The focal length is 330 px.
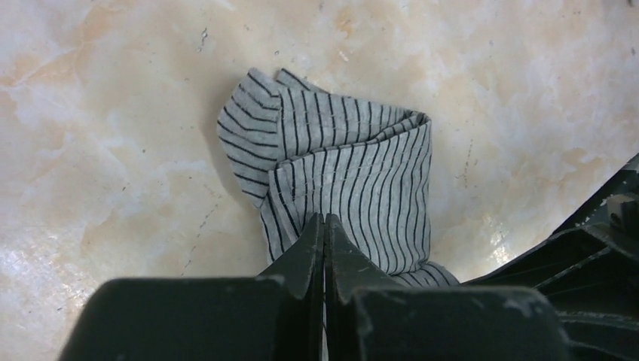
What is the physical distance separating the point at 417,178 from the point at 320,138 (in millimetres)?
66

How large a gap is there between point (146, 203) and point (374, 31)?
0.144 meters

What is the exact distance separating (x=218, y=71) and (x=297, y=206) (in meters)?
0.073

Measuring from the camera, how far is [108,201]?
13.9 centimetres

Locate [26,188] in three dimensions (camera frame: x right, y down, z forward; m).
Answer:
(-0.118, 0.003, 0.128)

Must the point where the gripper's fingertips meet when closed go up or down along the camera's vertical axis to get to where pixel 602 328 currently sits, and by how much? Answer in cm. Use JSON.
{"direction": "down", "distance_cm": 3.6}

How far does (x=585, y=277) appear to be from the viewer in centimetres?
14.7

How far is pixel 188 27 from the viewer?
0.143m

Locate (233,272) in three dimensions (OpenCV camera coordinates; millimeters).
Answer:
(-46, 46, 163)

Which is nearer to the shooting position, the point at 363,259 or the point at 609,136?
the point at 363,259

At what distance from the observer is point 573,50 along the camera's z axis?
0.239m

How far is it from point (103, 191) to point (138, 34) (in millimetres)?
68

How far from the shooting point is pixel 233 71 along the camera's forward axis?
152 mm

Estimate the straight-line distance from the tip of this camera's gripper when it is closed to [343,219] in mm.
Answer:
24

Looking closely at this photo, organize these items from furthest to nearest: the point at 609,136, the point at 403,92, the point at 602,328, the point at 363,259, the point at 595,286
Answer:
the point at 609,136 → the point at 403,92 → the point at 595,286 → the point at 602,328 → the point at 363,259

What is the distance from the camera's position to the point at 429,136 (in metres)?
0.190

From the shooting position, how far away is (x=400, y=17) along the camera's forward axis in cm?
18.2

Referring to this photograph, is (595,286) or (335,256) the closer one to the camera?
(335,256)

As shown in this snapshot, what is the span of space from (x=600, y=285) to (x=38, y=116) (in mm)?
248

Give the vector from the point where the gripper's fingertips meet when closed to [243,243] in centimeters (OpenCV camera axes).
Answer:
(-4.1, 1.2, 1.4)

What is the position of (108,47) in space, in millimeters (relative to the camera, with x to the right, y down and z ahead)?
(-89, -55, 133)

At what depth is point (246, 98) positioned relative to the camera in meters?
0.151

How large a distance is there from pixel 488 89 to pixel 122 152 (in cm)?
21.3

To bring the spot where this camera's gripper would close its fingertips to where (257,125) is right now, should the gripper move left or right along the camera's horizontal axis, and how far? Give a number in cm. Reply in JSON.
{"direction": "left", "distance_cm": 3.2}

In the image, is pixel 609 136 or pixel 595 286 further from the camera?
pixel 609 136

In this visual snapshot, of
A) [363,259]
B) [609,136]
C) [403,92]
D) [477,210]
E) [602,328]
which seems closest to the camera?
[363,259]

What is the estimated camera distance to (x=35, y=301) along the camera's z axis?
13.3cm
